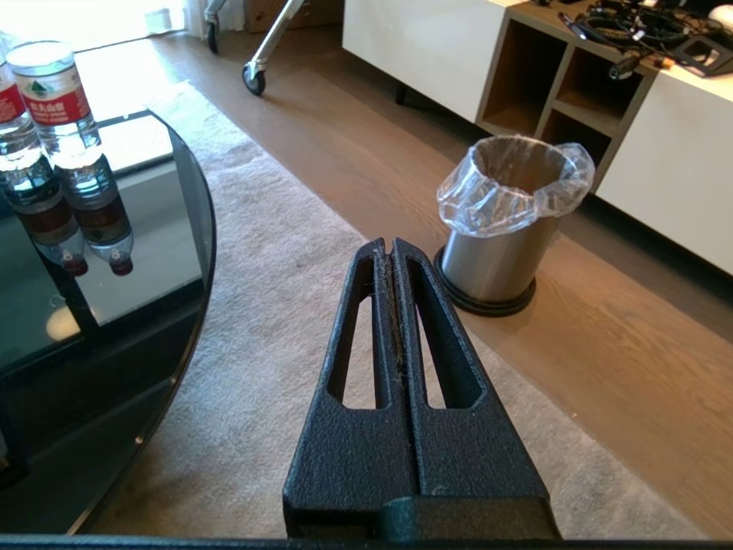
Q: I want to know how far pixel (604, 445) is from the camera. Use millimeters. Use a full sentence.
A: The camera's distance to pixel (604, 445) comes out to 876 mm.
Q: what is distance of pixel (318, 259) to the camera
Use millimeters. Use a full sentence.
A: Pixel (318, 259) lies at roughly 1128 mm from the camera.
Q: In the actual world, pixel (582, 349) is how far from pixel (604, 445)? Use millimeters. Use a full sentence.
A: The real-world distance between pixel (582, 349) and pixel (604, 445) is approximately 207 mm.
